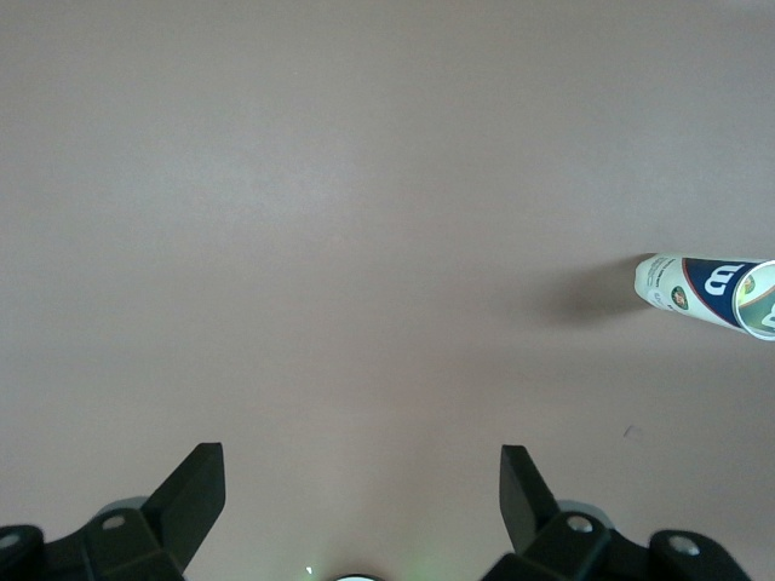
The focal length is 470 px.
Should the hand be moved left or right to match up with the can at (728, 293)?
right
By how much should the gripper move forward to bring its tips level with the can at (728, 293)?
0.288 metres
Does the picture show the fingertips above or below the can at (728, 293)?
below
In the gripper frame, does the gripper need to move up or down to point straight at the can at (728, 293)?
up
